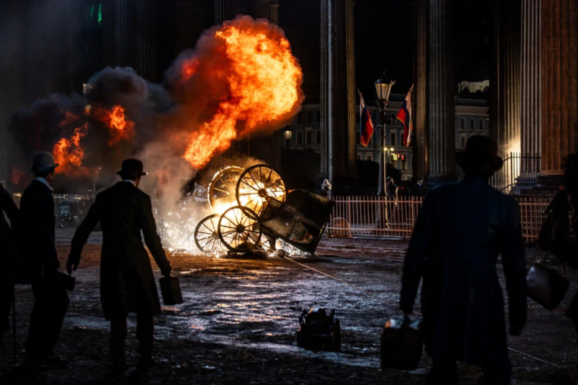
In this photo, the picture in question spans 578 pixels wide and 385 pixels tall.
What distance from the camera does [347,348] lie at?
6820 mm

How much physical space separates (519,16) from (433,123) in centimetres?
895

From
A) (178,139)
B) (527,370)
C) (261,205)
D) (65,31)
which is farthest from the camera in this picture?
(65,31)

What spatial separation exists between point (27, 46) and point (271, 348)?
139 feet

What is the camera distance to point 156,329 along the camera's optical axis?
7.70 meters

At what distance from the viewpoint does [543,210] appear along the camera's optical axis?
63.2ft

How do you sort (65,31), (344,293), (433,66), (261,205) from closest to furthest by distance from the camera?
(344,293) < (261,205) < (433,66) < (65,31)

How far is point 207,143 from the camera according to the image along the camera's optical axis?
19047 millimetres

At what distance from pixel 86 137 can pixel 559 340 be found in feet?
56.0

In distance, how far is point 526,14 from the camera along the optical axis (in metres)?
20.9

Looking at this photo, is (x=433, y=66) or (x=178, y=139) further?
(x=433, y=66)

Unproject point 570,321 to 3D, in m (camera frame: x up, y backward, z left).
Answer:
(-1.51, -8.25, -3.29)

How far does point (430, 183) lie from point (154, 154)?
12663mm

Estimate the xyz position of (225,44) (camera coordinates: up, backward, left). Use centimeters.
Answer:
(393, -1872, 168)

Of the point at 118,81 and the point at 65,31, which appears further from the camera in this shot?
the point at 65,31

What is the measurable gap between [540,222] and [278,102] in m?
7.90

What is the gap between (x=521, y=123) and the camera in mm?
21281

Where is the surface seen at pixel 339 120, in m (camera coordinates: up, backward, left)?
(2.99, -29.45, -2.10)

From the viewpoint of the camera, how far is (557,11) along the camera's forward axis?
1981 cm

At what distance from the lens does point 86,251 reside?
18250mm

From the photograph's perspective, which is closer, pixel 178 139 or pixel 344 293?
pixel 344 293

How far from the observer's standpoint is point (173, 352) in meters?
6.40

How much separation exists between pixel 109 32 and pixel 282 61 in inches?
1372
